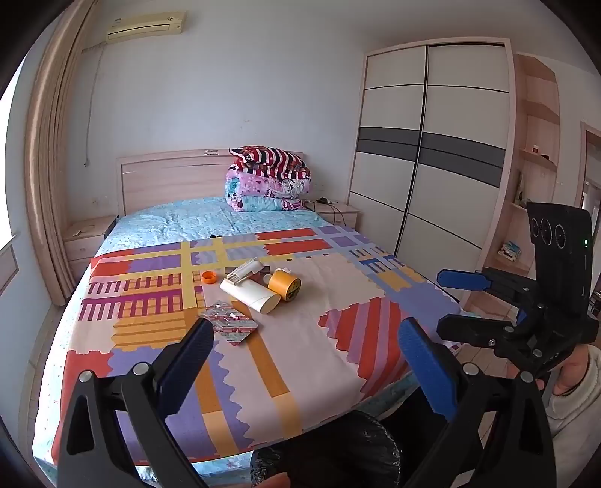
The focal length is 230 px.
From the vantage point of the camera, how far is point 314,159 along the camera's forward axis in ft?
7.391

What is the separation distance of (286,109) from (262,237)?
6.021 ft

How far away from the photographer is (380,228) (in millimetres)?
2306

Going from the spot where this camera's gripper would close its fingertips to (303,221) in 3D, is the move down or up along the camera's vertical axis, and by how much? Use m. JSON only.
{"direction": "up", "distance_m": 0.295}

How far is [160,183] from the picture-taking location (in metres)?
1.629

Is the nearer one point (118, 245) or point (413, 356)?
point (413, 356)

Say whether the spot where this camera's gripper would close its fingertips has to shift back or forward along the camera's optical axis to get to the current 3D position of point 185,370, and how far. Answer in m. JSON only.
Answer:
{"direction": "back", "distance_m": 0.051}

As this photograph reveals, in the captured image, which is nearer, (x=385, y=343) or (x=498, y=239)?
(x=385, y=343)

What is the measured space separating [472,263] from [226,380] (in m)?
1.877

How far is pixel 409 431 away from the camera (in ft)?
1.184

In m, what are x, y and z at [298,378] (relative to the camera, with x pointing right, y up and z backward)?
(-0.012, -0.161, -0.275)

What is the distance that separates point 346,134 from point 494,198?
66.20 inches

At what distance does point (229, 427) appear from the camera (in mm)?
197

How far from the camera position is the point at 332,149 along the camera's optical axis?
7.504 ft

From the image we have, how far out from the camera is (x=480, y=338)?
10.4 centimetres

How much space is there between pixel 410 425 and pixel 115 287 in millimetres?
697

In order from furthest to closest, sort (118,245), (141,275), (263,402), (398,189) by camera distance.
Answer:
1. (398,189)
2. (118,245)
3. (141,275)
4. (263,402)

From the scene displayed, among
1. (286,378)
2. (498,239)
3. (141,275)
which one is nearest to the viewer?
(286,378)

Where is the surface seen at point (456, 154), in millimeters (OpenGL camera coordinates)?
(1209, 825, -1441)

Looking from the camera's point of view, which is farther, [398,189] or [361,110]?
[361,110]

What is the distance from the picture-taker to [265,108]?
1.788 meters

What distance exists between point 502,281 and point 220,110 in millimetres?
2171

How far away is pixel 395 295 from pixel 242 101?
2.050 metres

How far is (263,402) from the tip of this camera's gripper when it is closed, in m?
0.184

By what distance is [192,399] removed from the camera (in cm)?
21.6

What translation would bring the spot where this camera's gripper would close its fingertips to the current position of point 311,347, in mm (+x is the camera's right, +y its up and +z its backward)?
(7, -101, -198)

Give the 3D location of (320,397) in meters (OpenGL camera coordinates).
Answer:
(0.018, -0.181, -0.256)
